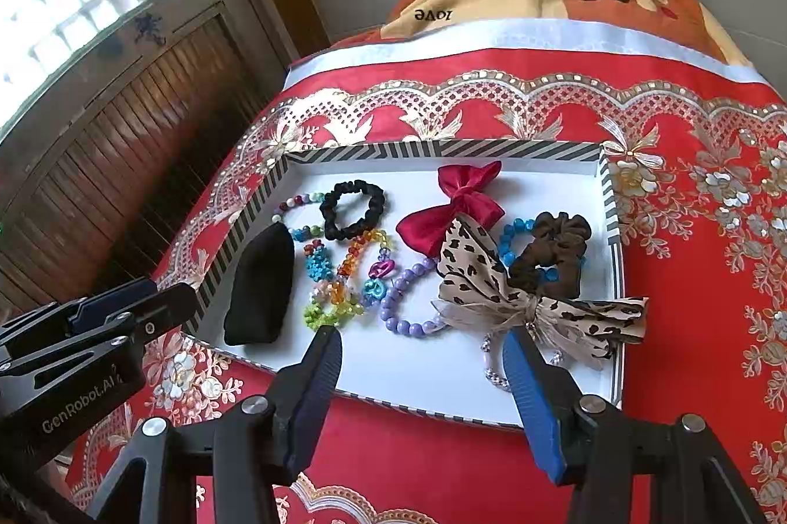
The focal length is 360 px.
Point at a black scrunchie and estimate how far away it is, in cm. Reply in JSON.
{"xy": [376, 205], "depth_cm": 32.3}
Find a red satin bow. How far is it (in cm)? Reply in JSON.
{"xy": [421, 228], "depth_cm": 27.6}
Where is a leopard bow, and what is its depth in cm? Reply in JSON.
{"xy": [479, 302], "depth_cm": 21.8}
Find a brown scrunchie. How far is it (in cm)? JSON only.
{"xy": [557, 244], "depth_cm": 22.2}
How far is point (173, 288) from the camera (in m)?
0.144
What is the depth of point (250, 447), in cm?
6.1
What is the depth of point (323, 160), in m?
0.371
